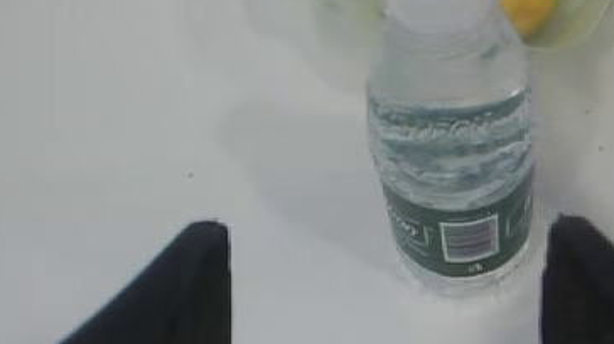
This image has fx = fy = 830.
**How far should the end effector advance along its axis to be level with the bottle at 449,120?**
Approx. 13.1 cm.

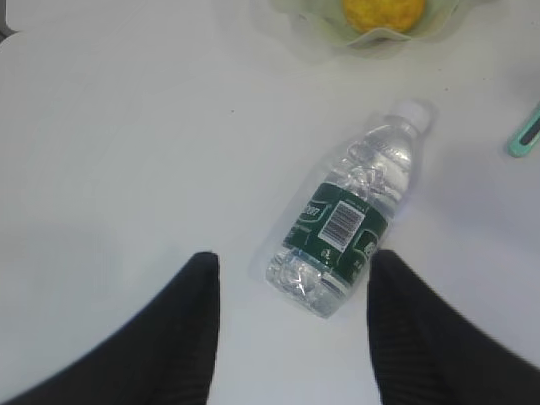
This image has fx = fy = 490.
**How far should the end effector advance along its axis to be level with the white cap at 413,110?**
Approx. 27.3 cm.

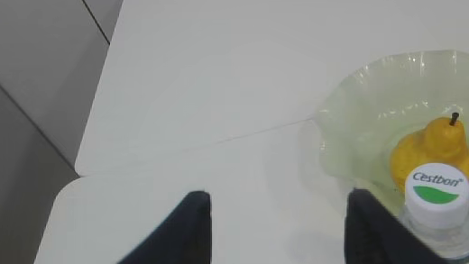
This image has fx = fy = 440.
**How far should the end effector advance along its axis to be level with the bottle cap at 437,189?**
Approx. 9.6 cm.

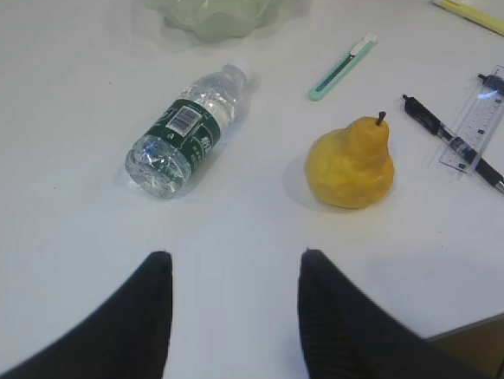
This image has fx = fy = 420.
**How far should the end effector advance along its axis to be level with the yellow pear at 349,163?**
Approx. 22.5 cm.

